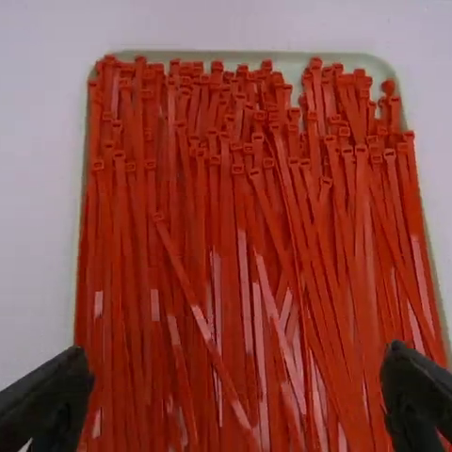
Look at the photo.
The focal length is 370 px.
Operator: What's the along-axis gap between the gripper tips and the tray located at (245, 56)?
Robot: 0.279 meters
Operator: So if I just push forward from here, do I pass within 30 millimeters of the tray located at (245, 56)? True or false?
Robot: false
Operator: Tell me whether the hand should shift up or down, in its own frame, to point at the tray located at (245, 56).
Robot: up
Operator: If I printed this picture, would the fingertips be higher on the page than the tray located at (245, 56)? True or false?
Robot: false
